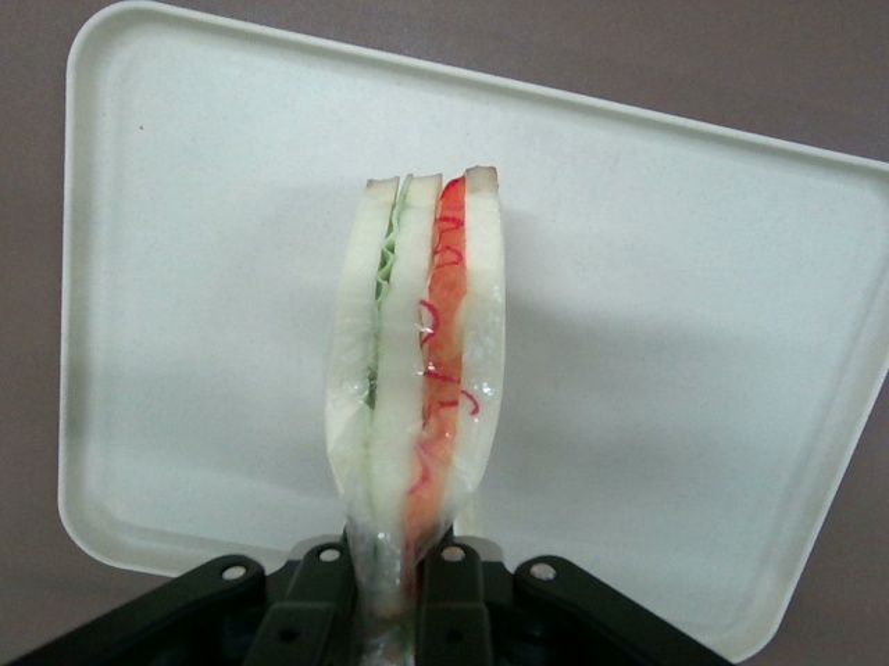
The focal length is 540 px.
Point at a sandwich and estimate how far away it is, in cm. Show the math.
Position in the image: (418, 361)
Edges: (325, 416), (497, 416)
Span in the image = 497 − 325 = 172 px
Actual span ≈ 4.5 cm
Depth = focal length × actual span / span in the image = 540 × 4.5 / 172 = 14.1 cm
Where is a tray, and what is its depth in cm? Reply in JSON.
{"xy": [667, 335], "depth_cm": 25.6}
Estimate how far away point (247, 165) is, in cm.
23.8
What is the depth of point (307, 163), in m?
0.237
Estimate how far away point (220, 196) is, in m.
0.241
